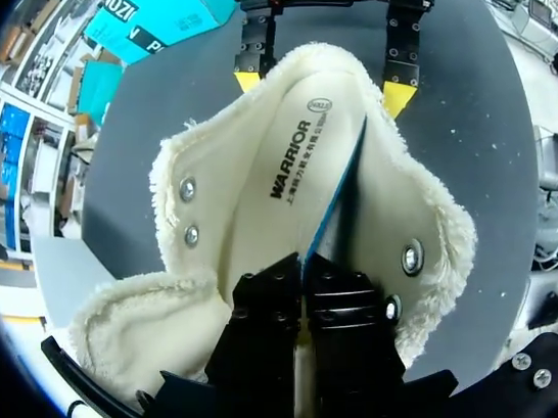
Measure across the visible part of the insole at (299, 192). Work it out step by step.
True span ≈ 5.1 cm
Edge pixels: (249, 172), (331, 205)
Apparent span = √((331 − 249)² + (205 − 172)²) = 88 px
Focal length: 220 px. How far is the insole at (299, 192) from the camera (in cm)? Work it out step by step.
Depth = focal length × true span ÷ apparent span = 220 × 5.1 ÷ 88 = 12.8 cm
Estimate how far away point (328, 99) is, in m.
0.14
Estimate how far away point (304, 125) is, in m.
0.13
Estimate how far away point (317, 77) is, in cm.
14.2
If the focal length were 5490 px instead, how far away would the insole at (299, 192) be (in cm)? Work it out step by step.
Depth = focal length × true span ÷ apparent span = 5490 × 5.1 ÷ 88 = 318.2 cm
